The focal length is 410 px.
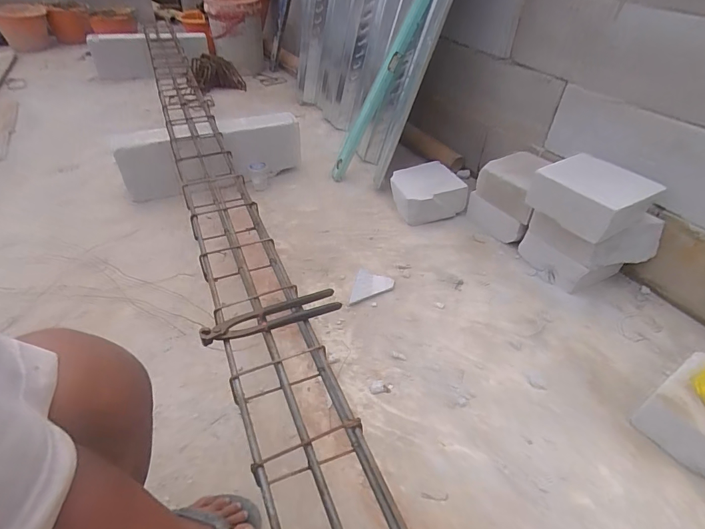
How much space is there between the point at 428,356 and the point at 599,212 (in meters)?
0.538

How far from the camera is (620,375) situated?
0.929m

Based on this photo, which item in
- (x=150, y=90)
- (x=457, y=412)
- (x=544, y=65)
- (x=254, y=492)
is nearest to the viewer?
(x=254, y=492)

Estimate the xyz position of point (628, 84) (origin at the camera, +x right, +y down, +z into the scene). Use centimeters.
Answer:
(75.2, -49.0, 110.7)

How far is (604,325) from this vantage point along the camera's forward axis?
41.90 inches

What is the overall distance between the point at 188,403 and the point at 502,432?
66.3cm

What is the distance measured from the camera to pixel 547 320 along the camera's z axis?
1.077 metres

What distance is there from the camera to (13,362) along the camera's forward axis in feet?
0.950

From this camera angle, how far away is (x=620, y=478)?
0.762 meters

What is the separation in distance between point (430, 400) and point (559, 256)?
0.588 metres

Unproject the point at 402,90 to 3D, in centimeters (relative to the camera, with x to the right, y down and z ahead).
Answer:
(19.2, -67.5, 157.0)

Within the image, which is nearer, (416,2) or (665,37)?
(665,37)

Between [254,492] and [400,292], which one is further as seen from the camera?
[400,292]

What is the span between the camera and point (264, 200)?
1.569 metres

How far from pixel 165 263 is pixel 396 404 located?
811 millimetres

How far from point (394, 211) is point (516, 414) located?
833 millimetres

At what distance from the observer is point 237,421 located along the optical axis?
0.849 metres

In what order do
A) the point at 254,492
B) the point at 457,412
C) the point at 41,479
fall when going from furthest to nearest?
the point at 457,412
the point at 254,492
the point at 41,479

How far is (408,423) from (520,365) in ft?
1.044

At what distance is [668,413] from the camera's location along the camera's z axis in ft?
2.452

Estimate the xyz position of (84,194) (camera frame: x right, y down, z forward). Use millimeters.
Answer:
(-1140, -299, 1723)

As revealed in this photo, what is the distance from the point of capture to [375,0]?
1.675m

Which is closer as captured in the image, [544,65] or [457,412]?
[457,412]
